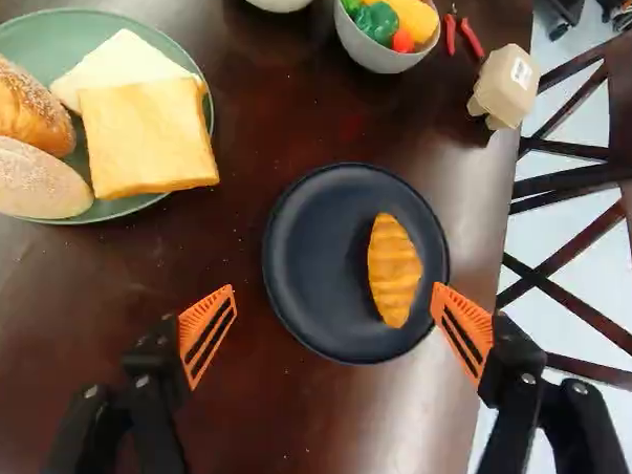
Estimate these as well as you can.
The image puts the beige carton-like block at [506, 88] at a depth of 0.381 meters.
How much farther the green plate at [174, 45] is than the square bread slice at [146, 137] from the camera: 0.050 meters.
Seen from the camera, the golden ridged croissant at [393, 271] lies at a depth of 0.295 meters.
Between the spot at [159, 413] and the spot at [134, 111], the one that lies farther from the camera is the spot at [134, 111].
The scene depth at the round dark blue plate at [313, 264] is 0.310 meters.
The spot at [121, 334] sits 0.256 meters from the camera.
